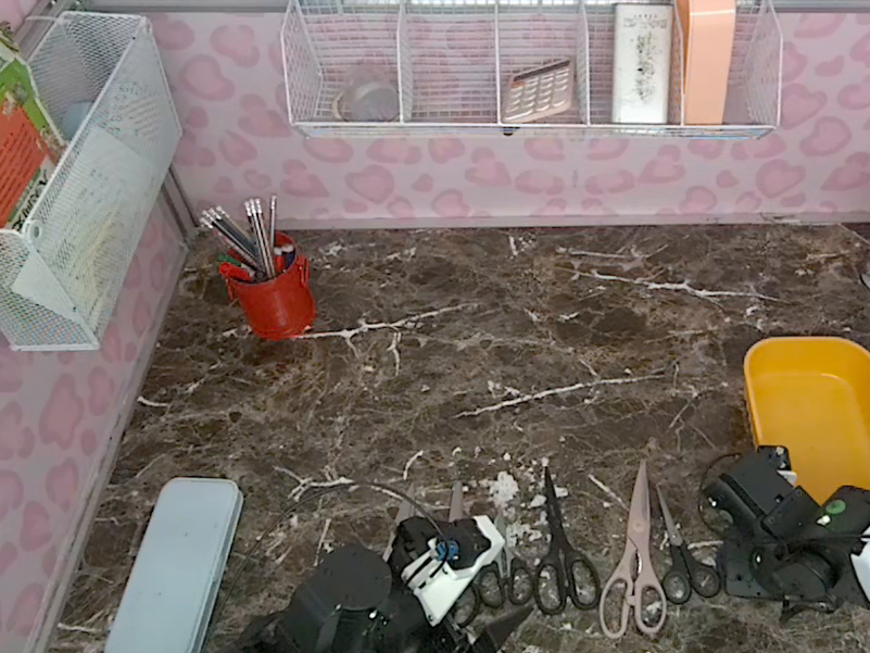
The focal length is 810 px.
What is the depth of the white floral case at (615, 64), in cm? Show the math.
Edges: (614, 124), (616, 3)
Real size ≈ 13.7 cm
Size in pixels = √((616 - 614)² + (124 - 3)²) = 121 px
Depth = focal length × real size / size in pixels = 810 × 13.7 / 121 = 91.7 cm
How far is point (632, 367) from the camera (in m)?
1.07
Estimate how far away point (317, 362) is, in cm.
108.2
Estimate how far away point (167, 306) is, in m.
1.18
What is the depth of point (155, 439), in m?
1.01
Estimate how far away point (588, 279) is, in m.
1.16
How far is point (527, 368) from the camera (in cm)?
106.8
